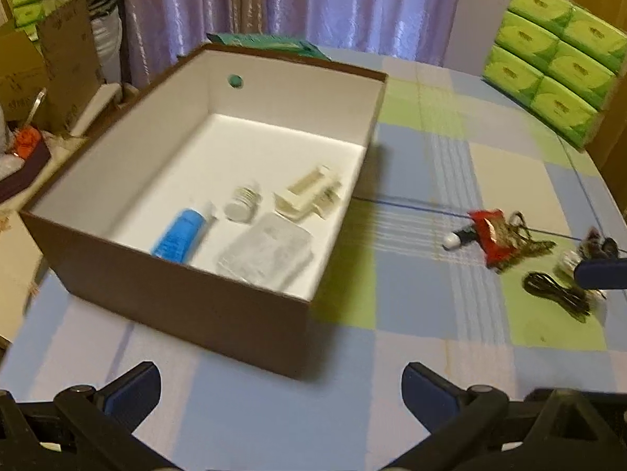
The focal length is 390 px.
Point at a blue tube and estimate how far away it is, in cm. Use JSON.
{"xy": [188, 227], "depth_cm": 38.2}
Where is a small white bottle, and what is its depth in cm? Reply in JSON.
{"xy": [241, 208], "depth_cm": 40.6}
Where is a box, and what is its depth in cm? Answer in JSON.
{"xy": [229, 116], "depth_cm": 54.0}
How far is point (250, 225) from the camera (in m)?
0.418
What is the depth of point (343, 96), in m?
0.457
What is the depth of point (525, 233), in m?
0.431
